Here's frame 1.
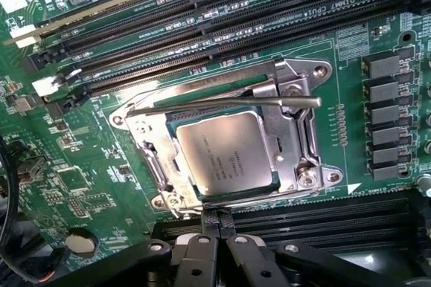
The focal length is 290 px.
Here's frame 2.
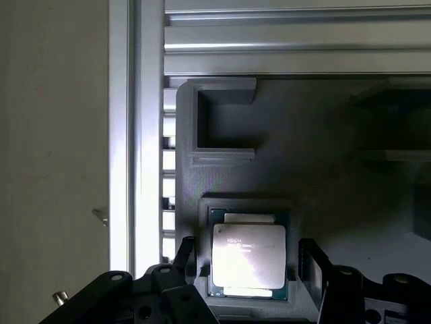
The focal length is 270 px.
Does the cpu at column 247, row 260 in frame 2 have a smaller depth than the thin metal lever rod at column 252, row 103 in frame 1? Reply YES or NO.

NO

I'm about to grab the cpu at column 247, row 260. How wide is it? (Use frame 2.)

4.2 cm

